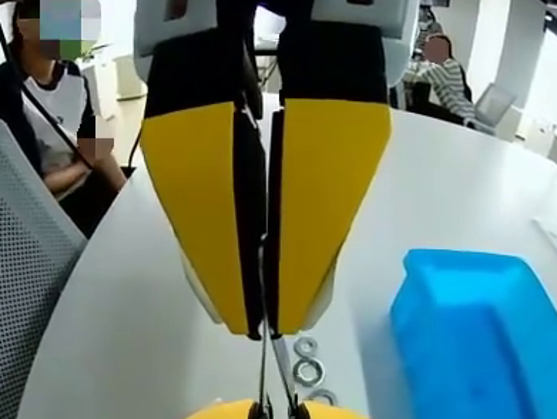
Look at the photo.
ok so pixel [154, 241] and pixel [126, 130], which one is further away from the camera in this shot
Answer:
pixel [126, 130]
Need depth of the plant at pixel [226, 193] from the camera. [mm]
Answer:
I don't see the plant anywhere in the frame.
distance from pixel [375, 372] to the washers at pixel [306, 362] (mm)?
Answer:
44 mm
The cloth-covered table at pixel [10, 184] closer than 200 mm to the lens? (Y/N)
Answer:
I don't see the cloth-covered table anywhere in the frame.
Need the closer of pixel [413, 86] and pixel [425, 150] to the camera.
Answer:
pixel [425, 150]
